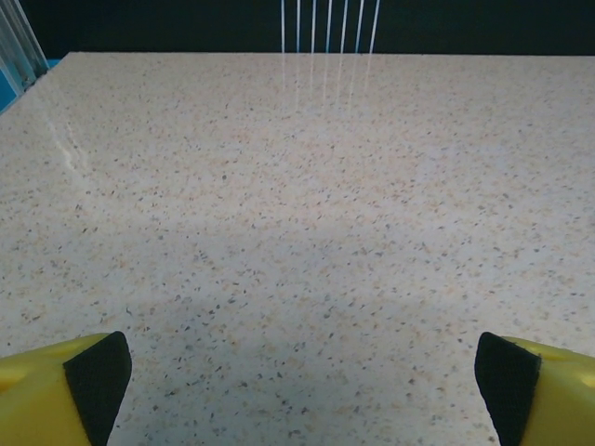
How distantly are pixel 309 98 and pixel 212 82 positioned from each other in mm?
110

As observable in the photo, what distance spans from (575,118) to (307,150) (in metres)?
0.271

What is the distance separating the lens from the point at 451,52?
1.507ft

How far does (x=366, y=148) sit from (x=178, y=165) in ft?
0.513

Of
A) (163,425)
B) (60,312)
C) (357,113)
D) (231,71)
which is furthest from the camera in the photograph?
(231,71)

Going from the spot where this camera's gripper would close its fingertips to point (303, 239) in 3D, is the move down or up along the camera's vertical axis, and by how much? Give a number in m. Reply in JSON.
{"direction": "up", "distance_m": 0.023}

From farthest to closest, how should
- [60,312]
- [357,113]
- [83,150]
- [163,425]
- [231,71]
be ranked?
[231,71] → [357,113] → [83,150] → [60,312] → [163,425]

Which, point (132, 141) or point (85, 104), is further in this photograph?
point (85, 104)

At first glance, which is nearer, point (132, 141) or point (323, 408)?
point (323, 408)

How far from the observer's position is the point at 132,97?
365 mm

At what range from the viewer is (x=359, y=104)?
1.185 ft

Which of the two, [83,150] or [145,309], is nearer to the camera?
[145,309]

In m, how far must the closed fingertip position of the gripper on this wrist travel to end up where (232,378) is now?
0.095

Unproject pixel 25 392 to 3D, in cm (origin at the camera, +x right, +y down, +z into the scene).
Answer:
(-5.1, 3.2, 6.7)

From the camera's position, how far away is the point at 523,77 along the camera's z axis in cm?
41.1

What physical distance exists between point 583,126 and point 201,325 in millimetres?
382

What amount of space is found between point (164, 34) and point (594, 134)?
1.559 ft

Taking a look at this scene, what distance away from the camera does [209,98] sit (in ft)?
1.195

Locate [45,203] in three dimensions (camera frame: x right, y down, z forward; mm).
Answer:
(-180, -14, 256)

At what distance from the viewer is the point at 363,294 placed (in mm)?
207

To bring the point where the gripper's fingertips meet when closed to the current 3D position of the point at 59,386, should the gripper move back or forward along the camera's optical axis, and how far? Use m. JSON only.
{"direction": "back", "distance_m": 0.023}

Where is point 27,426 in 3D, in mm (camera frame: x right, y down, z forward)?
(-47, 35, 62)

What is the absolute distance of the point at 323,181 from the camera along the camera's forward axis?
275mm

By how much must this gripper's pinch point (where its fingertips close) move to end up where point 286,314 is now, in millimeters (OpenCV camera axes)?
(-7, 16, 104)

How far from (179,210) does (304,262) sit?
3.83 inches

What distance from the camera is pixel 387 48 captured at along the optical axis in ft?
1.493

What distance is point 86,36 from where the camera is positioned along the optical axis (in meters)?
0.440
